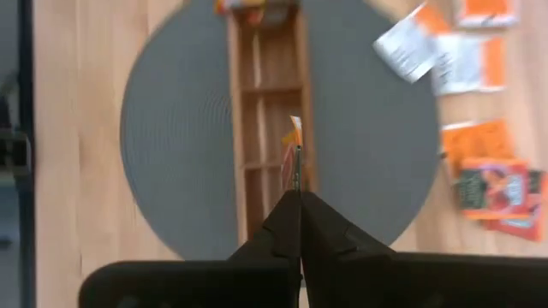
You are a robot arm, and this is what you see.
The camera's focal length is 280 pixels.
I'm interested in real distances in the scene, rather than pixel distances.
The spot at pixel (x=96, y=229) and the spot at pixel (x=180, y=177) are 0.119 meters apart.
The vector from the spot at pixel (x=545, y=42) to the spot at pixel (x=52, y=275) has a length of 0.634 meters.
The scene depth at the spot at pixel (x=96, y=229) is 0.327 meters.
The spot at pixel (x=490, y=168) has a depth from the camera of 0.299 meters.
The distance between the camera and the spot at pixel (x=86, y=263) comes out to 0.325 meters.
